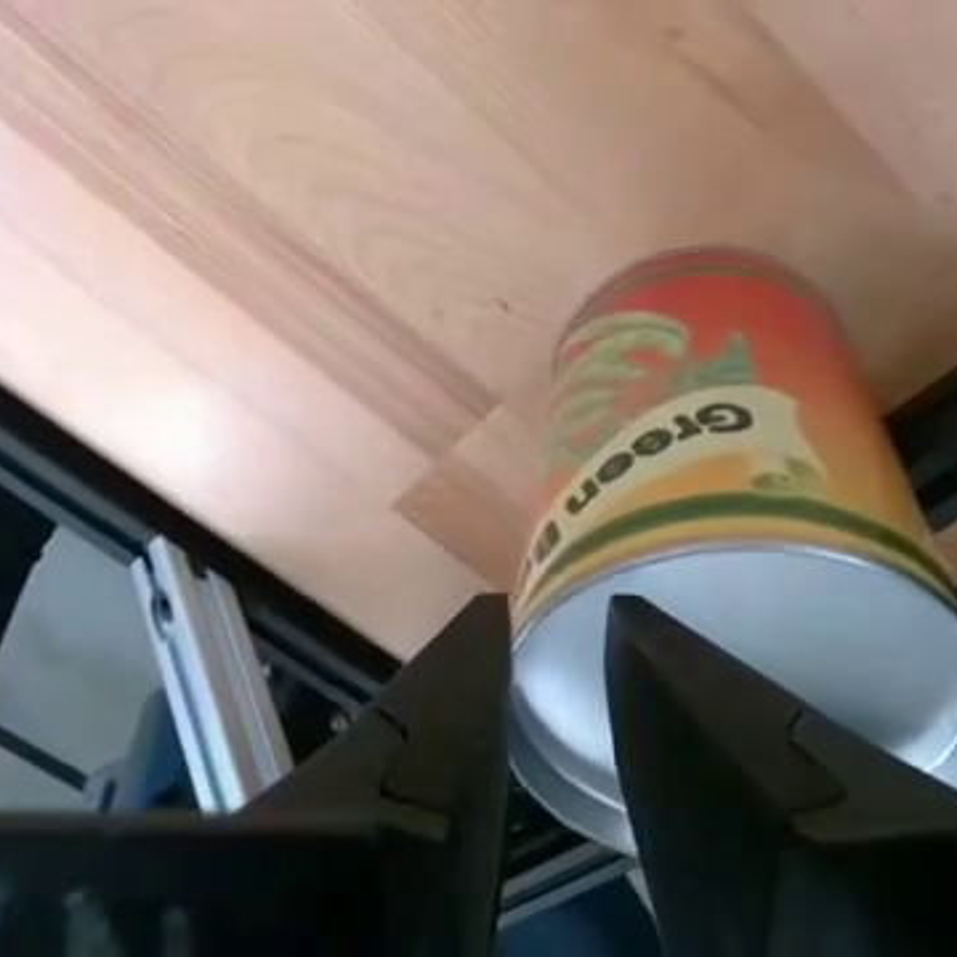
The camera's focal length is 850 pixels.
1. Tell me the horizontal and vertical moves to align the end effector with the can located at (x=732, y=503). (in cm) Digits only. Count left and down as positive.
[-2.3, -1.3]
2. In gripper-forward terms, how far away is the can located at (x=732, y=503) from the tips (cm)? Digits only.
0.9
